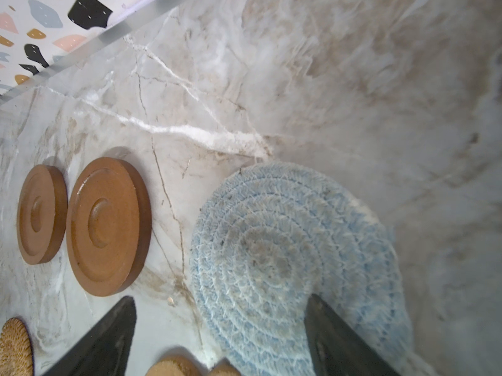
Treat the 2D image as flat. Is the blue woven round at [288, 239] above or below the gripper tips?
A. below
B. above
B
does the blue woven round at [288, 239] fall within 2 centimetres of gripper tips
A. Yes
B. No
B
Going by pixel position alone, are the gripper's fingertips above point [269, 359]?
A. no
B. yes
B
